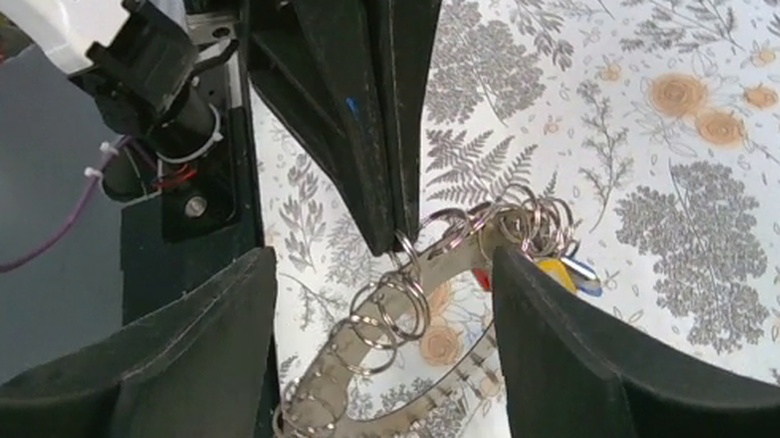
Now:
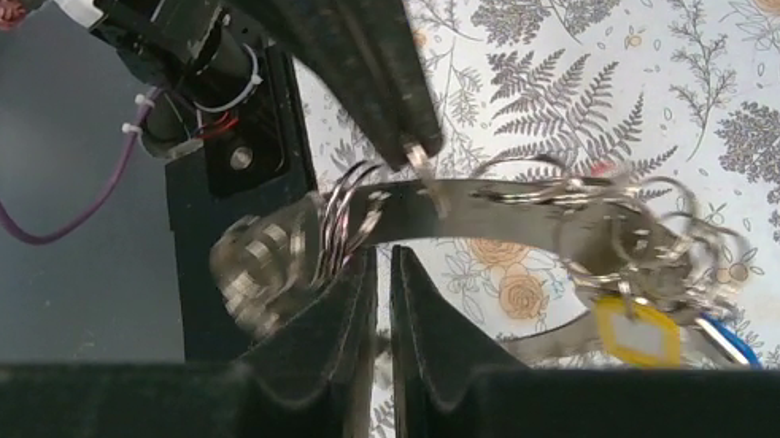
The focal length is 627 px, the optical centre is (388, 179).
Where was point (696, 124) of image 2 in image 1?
[599, 202]
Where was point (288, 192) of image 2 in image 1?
[236, 241]
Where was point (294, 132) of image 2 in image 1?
[248, 187]
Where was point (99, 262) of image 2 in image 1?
[46, 296]
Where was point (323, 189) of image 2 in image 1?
[269, 240]
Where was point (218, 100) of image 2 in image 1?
[179, 152]
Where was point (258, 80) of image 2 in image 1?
[219, 137]
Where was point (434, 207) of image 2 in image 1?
moved
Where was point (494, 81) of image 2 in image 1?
[430, 154]
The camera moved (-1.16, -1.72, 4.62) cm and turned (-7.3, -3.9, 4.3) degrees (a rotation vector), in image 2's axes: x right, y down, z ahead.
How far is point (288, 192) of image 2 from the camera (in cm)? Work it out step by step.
Same point in image 1: (236, 241)
Lens distortion: small
Without the rotation = (236, 241) rotated by (7.3, 3.9, -4.3) degrees = (283, 170)
Shift in y = 170 − 192 = -22 px
Pixels from centre = 170 − 179 = -9 px
Depth = (focal length × move down − pixels from centre × move ahead) ÷ shift = (627 × (-1.72) − (-9) × 4.62) ÷ (-22) = (-1078.44 − (-41.58)) ÷ (-22) = -1036.86 ÷ (-22) = 47.1 cm
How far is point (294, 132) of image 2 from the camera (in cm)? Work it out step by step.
Same point in image 1: (248, 187)
Lens distortion: small
Without the rotation = (248, 187) rotated by (7.3, 3.9, -4.3) degrees = (290, 116)
Shift in y = 116 − 132 = -16 px
Pixels from centre = 116 − 179 = -63 px
Depth = (focal length × move down − pixels from centre × move ahead) ÷ shift = (627 × (-1.72) − (-63) × 4.62) ÷ (-16) = (-1078.44 − (-291.06)) ÷ (-16) = -787.38 ÷ (-16) = 49.2 cm
